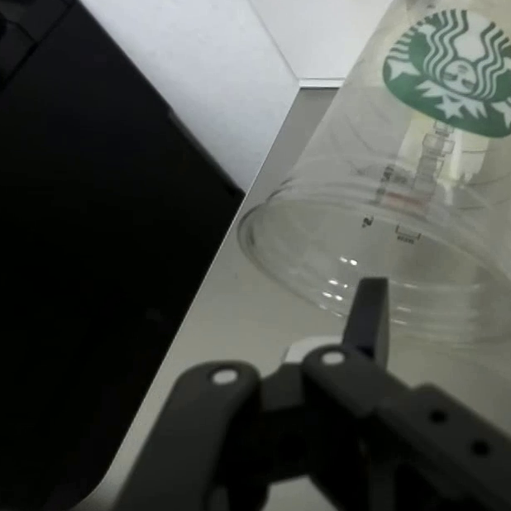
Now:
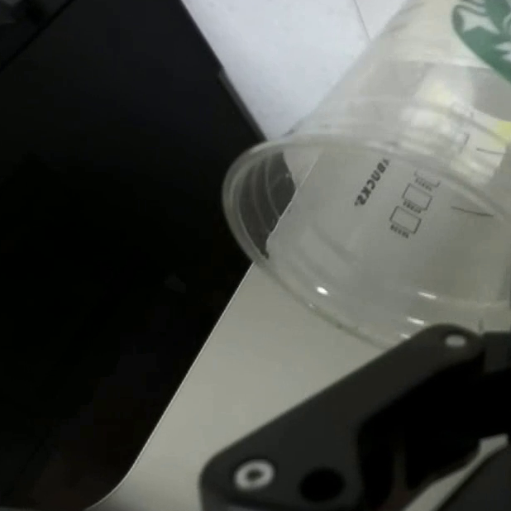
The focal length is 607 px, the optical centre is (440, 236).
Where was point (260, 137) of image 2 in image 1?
[216, 167]
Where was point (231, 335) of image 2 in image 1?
[189, 346]
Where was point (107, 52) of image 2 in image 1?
[59, 107]
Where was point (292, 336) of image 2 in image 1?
[242, 340]
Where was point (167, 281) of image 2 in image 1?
[142, 311]
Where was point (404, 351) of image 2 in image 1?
on the gripper
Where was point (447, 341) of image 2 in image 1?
on the gripper
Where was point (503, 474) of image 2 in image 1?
on the gripper
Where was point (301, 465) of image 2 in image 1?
on the gripper
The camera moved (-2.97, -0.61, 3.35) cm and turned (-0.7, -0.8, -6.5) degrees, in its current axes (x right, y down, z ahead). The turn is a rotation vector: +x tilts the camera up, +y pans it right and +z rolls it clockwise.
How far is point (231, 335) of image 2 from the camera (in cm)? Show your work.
Match in image 1: (189, 346)
Lens distortion: small
Corrected for the turn = (189, 346) rotated by (0.7, 0.8, 6.5) degrees = (189, 309)
Parallax in x = 189 - 231 = -42 px
Pixels from centre = 189 - 440 = -251 px
Depth = (focal length * move right - pixels from centre * move ahead) / parallax = (607 * (-2.97) - (-251) * 3.35) / (-42) = (-1802.79 - (-840.85)) / (-42) = -961.94 / (-42) = 22.9 cm
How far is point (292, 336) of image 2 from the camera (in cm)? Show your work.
Match in image 1: (242, 340)
Lens distortion: small
Corrected for the turn = (242, 340) rotated by (0.7, 0.8, 6.5) degrees = (242, 310)
Parallax in x = 242 - 292 = -50 px
Pixels from centre = 242 - 440 = -198 px
Depth = (focal length * move right - pixels from centre * move ahead) / parallax = (607 * (-2.97) - (-198) * 3.35) / (-50) = (-1802.79 - (-663.3)) / (-50) = -1139.49 / (-50) = 22.8 cm
